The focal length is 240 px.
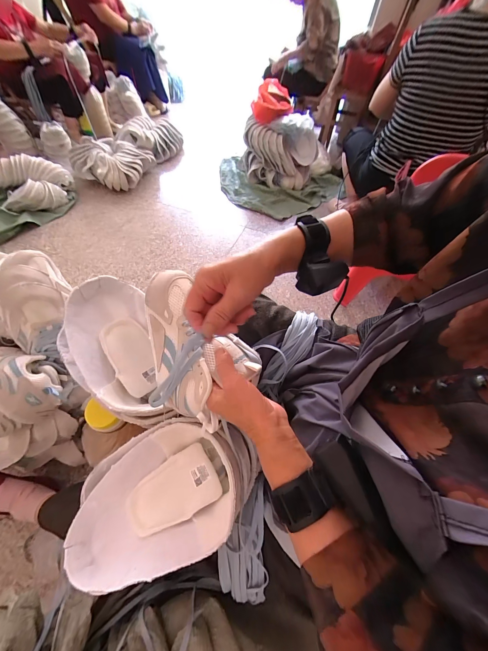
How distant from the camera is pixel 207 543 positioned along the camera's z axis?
29.1 centimetres

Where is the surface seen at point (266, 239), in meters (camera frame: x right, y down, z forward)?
(0.121, -0.457, 1.302)

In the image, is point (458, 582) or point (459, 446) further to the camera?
point (459, 446)

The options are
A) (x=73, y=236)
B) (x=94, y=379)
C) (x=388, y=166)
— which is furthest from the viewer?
(x=73, y=236)

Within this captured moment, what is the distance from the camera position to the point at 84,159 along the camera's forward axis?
4.744 feet

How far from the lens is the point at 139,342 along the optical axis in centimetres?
39.8

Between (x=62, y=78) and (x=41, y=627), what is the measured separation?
2435mm

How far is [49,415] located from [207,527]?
0.39 m

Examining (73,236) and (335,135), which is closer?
(73,236)

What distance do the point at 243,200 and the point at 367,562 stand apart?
1.55 metres

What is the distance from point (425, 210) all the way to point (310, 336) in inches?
9.20

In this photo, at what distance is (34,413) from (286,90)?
192.9 centimetres

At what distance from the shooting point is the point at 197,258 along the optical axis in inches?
45.24

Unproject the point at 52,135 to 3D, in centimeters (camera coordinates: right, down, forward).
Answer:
(-116.6, -115.4, 148.1)

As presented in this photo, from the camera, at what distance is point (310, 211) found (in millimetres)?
1477

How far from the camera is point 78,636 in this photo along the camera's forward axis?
35.1 cm

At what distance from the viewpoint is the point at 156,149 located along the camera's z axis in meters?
1.67

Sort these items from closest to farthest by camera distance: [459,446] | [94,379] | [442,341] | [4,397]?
1. [459,446]
2. [442,341]
3. [94,379]
4. [4,397]

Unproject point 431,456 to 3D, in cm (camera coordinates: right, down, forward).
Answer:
(13.5, 9.4, 17.5)

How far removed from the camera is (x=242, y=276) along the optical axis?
25.7 centimetres

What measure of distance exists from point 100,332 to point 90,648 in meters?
0.49

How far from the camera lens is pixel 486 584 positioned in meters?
0.13

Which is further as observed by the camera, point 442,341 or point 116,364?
point 116,364
